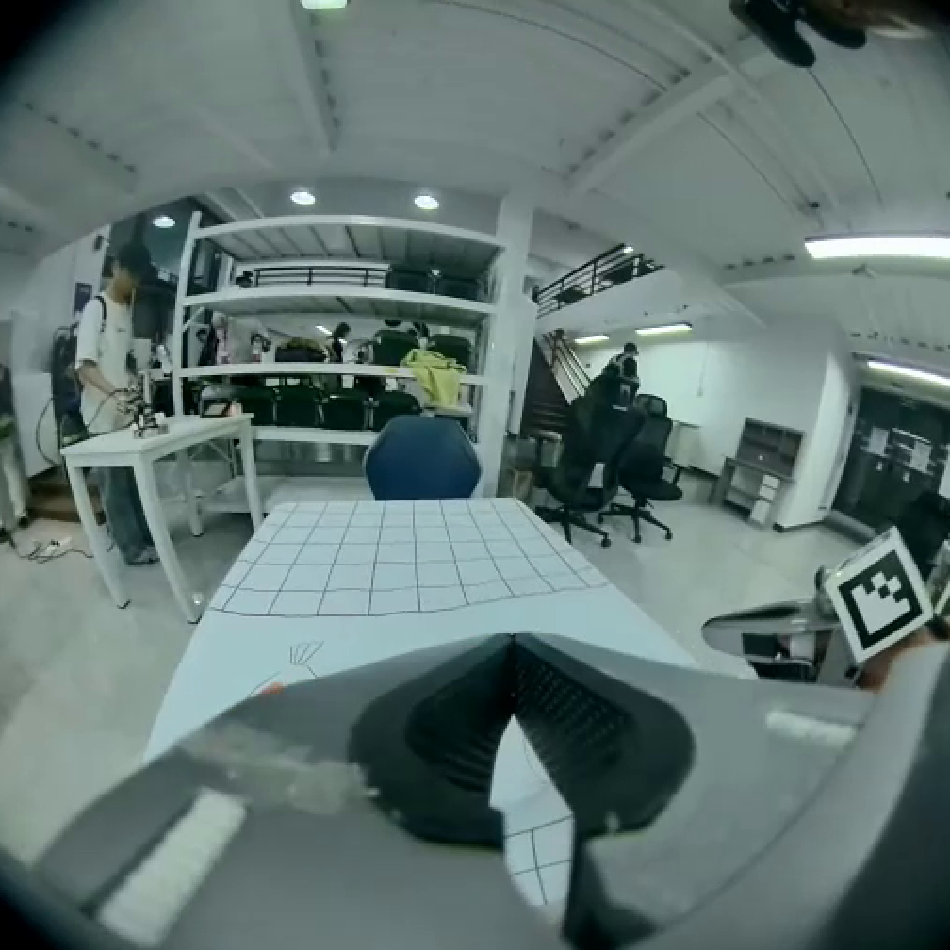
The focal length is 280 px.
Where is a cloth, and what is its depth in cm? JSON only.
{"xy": [438, 376], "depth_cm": 146.0}
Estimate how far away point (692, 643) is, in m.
1.14
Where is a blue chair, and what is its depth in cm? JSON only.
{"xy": [425, 460], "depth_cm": 103.9}
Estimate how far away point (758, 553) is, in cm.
210.9
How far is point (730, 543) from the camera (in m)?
2.26
